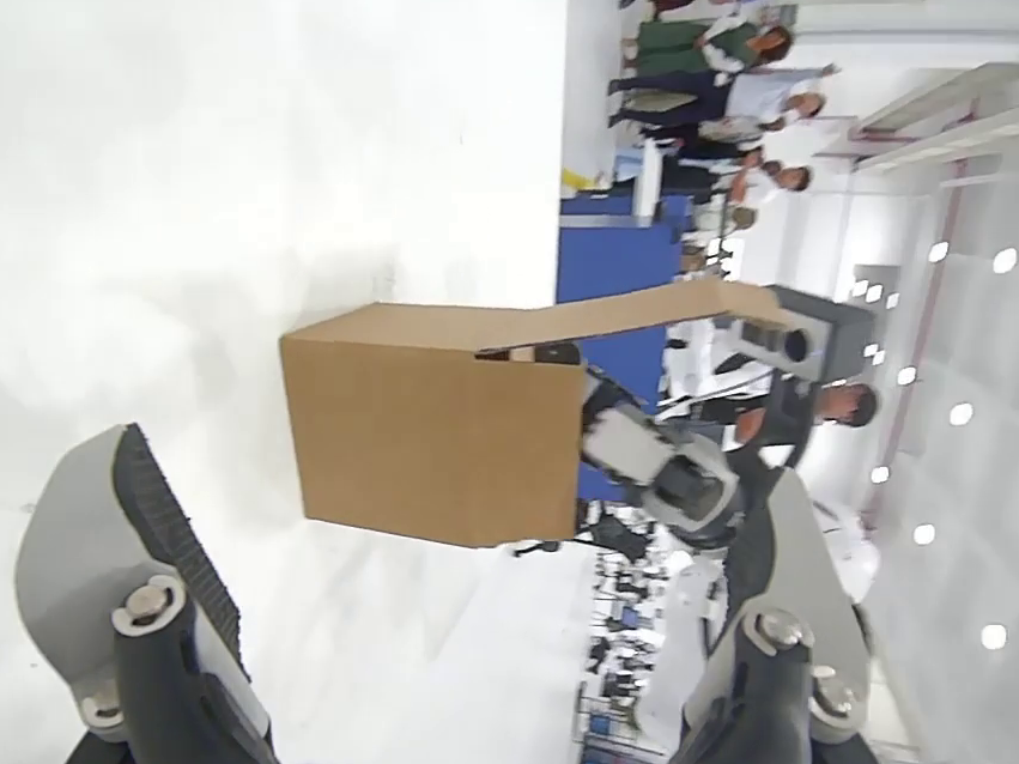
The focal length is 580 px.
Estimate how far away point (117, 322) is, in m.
0.15
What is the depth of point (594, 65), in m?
3.96
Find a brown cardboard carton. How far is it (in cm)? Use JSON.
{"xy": [416, 435], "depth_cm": 21.7}
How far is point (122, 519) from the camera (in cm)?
8.3
